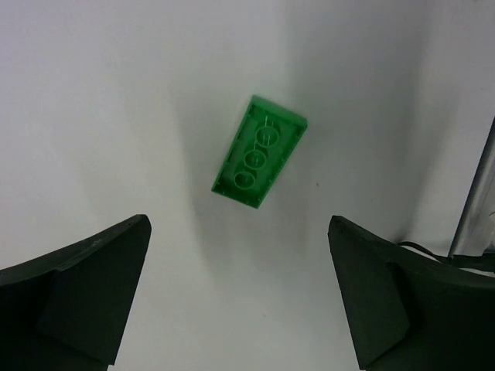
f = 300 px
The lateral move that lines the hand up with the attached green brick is 1.8 centimetres to the right.
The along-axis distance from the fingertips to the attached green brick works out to 4.7 centimetres.
